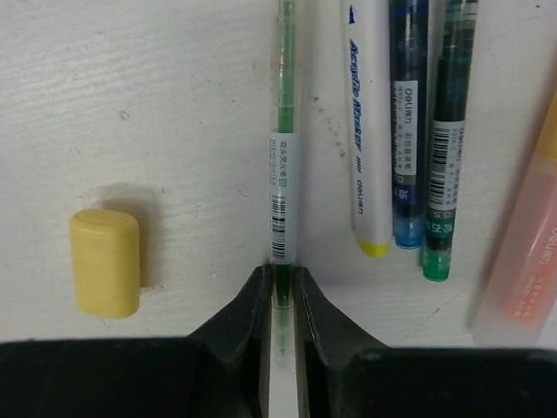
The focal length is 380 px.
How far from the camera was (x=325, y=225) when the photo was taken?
0.473 feet

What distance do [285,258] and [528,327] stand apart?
0.097m

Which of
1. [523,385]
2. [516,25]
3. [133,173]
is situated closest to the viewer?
[523,385]

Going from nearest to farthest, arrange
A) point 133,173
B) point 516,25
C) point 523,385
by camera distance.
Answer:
point 523,385 → point 516,25 → point 133,173

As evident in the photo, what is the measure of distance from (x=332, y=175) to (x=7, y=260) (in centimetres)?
13.8

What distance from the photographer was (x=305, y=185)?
0.139 metres

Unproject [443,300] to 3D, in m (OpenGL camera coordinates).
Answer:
(0.067, -0.037, -0.154)

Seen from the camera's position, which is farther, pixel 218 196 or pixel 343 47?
pixel 218 196

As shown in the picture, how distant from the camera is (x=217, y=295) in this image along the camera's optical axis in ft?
0.523

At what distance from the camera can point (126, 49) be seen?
0.125 metres

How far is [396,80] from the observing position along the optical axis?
11.7cm

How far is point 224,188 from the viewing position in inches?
5.55

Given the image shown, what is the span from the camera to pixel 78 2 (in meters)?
0.120

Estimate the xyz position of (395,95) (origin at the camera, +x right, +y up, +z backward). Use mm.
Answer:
(37, 36, -119)

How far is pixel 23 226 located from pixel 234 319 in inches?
4.42

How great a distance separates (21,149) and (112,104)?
40mm

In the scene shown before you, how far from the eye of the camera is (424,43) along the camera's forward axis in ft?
0.366

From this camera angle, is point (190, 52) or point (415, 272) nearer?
point (190, 52)

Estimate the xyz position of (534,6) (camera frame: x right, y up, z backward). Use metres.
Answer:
(0.077, 0.061, -0.113)

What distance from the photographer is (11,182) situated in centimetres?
14.5

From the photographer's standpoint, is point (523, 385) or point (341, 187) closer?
point (523, 385)
